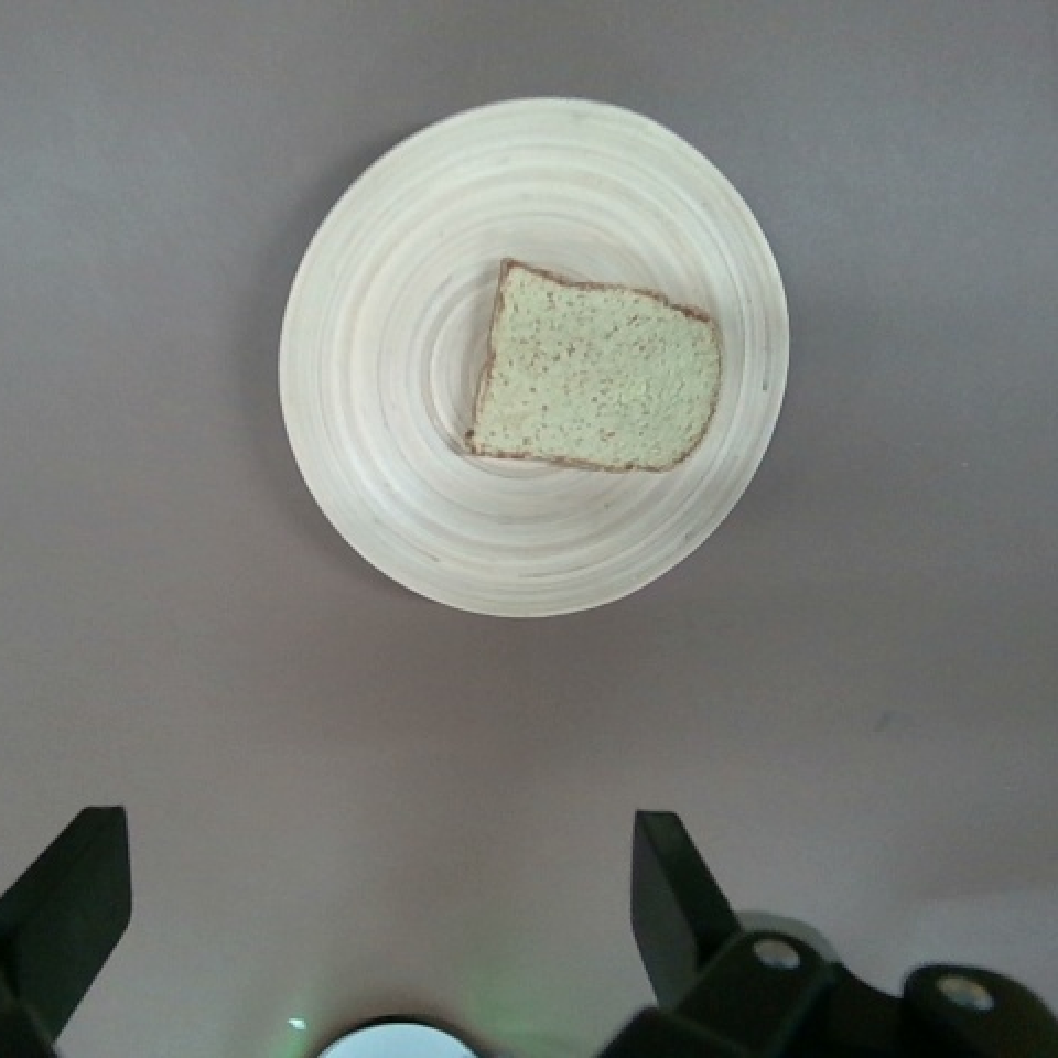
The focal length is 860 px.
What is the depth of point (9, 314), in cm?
50.1
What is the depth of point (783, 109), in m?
0.51
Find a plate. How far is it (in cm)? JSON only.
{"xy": [583, 188], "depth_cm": 48.7}
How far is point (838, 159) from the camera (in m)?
0.52
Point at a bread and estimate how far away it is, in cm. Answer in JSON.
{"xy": [600, 380], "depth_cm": 51.6}
